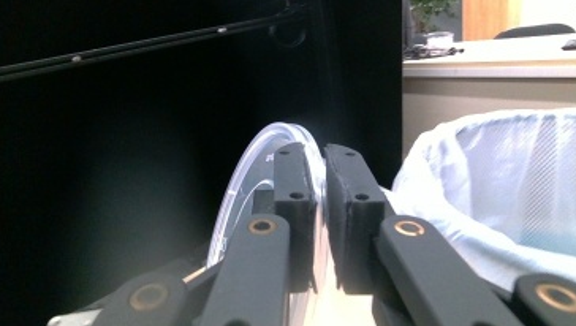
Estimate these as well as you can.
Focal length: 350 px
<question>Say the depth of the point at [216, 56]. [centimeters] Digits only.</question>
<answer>139</answer>
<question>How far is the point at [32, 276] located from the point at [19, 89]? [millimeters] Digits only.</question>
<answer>614</answer>
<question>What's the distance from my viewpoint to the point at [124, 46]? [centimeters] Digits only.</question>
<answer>118</answer>
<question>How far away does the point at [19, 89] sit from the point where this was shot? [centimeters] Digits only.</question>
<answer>102</answer>
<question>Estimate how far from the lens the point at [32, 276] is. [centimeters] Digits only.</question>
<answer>114</answer>
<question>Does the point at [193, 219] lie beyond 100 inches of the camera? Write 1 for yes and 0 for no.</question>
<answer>0</answer>
